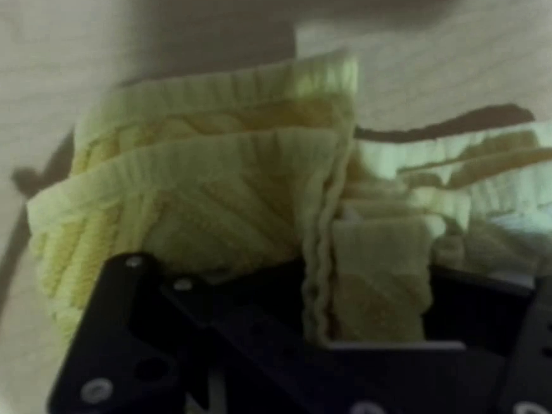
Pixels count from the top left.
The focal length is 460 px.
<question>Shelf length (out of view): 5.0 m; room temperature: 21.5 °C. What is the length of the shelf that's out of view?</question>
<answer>5.0 m</answer>
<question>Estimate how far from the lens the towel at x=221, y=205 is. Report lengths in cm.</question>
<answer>approx. 13.3 cm</answer>
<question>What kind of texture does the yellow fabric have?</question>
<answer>It has a raised, ribbed texture with diagonal lines.</answer>
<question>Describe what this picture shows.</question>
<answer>A crumpled yellow cloth with pale edging lies on a light wood-look surface, with black gripper parts at the bottom of the view.</answer>
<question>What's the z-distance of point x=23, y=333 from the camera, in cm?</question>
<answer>approx. 16.3 cm</answer>
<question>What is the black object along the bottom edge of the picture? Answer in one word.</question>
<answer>Gripper</answer>
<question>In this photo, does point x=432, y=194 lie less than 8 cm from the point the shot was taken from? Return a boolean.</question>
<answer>false</answer>
